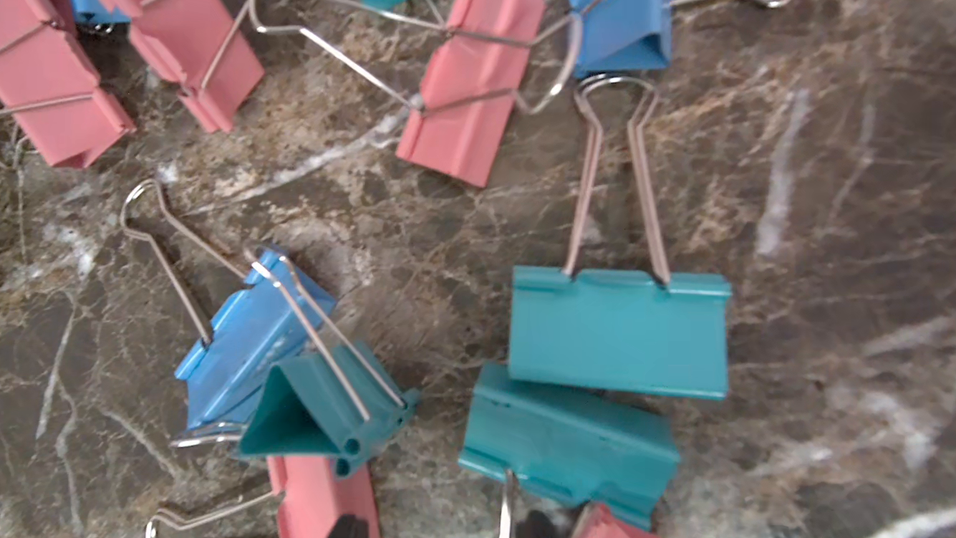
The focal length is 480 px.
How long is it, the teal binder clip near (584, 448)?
About 5.1 centimetres
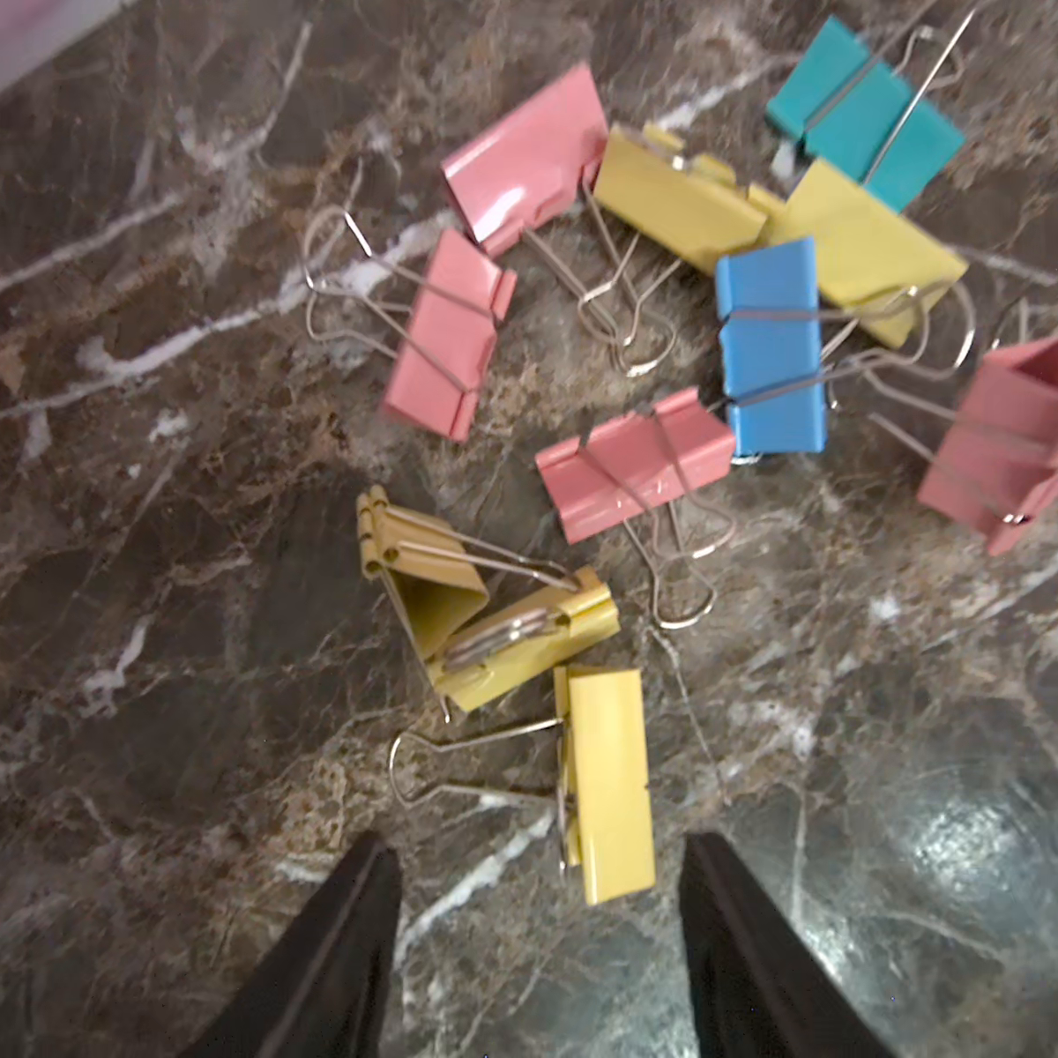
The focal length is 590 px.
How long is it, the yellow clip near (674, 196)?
About 4.8 centimetres
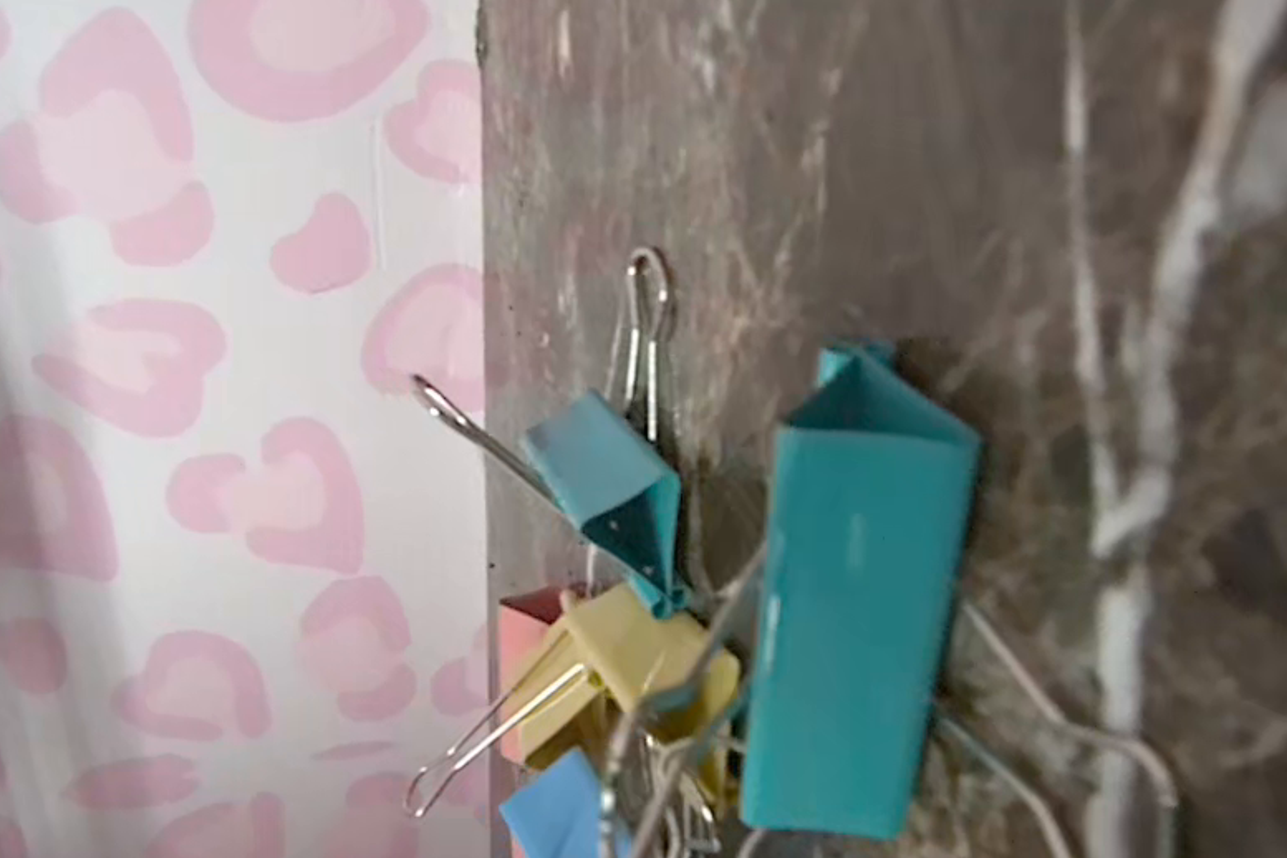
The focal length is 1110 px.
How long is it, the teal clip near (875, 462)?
About 5.2 centimetres
